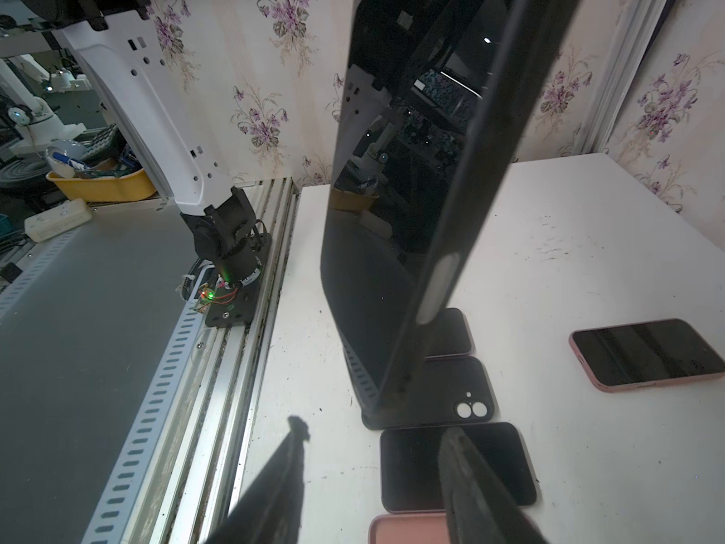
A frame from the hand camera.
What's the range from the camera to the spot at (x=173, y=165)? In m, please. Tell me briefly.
0.368 m from the camera.
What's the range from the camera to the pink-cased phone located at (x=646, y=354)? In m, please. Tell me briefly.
0.358 m from the camera.
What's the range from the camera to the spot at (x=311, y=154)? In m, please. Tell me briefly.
0.730 m from the camera.
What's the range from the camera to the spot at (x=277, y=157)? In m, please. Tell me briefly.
0.732 m from the camera.
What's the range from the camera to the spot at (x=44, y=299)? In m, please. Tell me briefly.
0.554 m from the camera.
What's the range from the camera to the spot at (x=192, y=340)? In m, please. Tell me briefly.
0.458 m from the camera.
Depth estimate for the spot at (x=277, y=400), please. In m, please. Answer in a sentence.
That's 0.385 m.
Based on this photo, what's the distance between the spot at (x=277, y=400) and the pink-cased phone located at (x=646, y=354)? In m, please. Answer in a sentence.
My estimate is 0.451 m.
